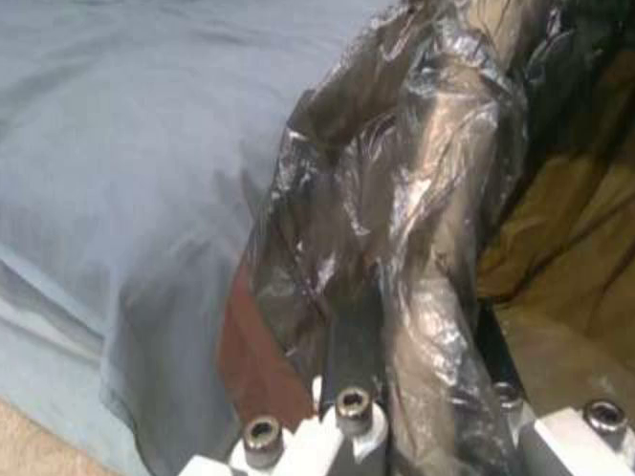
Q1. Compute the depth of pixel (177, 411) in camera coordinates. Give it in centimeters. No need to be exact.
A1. 37 cm.

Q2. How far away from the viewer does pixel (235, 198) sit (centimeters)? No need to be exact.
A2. 41 cm.

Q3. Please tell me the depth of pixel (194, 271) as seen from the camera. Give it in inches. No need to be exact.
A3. 14 in.

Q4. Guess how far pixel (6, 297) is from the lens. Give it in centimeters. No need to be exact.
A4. 43 cm.

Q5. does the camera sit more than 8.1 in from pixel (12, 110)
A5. Yes.

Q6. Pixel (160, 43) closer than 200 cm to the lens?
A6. Yes.

